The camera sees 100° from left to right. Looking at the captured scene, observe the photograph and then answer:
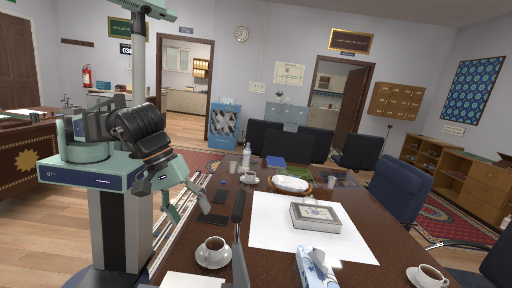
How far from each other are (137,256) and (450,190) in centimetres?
486.0

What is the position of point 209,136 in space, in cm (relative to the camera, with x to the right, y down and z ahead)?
(-96.9, -15.6, 449.9)

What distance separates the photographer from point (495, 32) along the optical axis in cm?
350.8

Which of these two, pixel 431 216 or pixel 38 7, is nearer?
pixel 431 216

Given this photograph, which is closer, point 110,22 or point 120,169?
point 120,169

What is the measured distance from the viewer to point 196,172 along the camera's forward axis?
3.226 meters

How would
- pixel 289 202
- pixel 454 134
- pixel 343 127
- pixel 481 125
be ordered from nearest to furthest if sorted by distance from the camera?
1. pixel 289 202
2. pixel 481 125
3. pixel 454 134
4. pixel 343 127

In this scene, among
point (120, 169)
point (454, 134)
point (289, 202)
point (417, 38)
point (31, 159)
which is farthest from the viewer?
point (417, 38)

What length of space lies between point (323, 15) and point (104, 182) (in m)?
4.757

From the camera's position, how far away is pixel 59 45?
15.145 feet

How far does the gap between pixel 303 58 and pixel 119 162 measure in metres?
4.309

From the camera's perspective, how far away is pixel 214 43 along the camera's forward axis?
14.654ft

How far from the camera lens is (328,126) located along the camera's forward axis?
26.097 feet

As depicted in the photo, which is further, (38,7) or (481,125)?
(38,7)

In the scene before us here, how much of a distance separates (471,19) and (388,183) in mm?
4156

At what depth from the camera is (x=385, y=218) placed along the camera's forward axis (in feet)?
4.202

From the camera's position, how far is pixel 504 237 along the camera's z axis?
1261 millimetres

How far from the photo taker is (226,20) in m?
4.360

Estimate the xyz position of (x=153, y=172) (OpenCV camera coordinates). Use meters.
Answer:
(-0.199, 0.055, 0.420)

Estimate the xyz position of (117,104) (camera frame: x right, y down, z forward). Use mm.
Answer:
(-335, -96, 523)

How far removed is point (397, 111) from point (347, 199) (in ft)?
12.876

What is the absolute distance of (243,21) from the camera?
4352 millimetres

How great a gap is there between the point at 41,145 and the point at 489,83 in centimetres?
615.2
